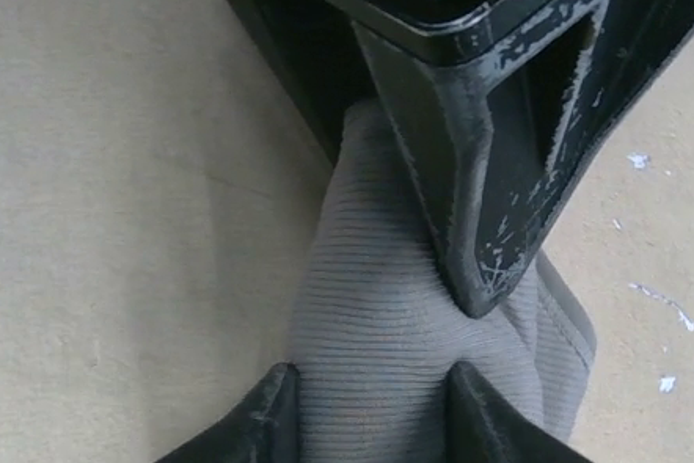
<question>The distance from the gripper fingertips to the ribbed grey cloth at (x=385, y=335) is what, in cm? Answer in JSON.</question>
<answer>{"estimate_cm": 2.1}</answer>
